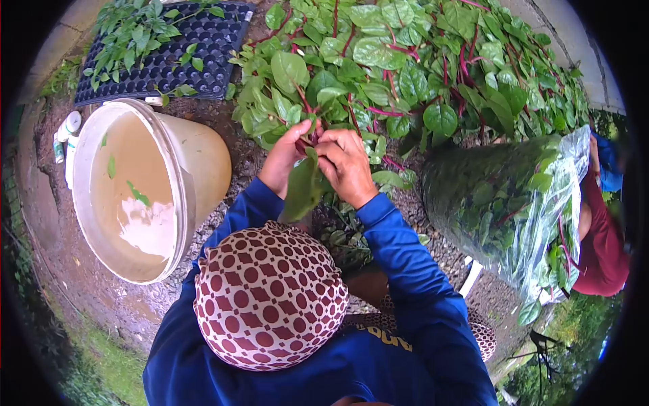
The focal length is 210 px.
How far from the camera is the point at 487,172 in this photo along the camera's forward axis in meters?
0.300

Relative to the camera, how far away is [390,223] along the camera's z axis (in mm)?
309

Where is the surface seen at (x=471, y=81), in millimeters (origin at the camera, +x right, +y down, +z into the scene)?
(327, -268, 305)

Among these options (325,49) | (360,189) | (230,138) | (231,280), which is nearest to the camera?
(231,280)

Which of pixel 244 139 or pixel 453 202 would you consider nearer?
pixel 453 202

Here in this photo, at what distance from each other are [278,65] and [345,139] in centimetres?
20.8

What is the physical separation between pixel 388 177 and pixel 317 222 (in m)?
0.229

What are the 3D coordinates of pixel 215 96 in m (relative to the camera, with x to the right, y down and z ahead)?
(-0.244, -0.247, 0.384)

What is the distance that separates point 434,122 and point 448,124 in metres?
0.032

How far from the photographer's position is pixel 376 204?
319mm

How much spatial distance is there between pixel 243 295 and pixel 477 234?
0.427 metres

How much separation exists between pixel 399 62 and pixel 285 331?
494mm

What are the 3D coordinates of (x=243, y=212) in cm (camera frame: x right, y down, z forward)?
(-12.4, 1.3, 31.2)

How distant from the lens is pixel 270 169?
1.036 ft

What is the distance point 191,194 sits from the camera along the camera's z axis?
0.227 metres

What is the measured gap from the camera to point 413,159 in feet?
1.835

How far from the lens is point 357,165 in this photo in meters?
0.297

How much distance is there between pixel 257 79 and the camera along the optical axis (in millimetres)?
341

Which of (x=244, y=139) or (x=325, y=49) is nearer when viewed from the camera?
(x=325, y=49)

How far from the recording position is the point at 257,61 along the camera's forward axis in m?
0.330

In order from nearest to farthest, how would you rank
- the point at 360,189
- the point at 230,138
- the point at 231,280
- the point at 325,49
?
the point at 231,280, the point at 360,189, the point at 325,49, the point at 230,138

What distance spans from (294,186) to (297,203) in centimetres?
3.1
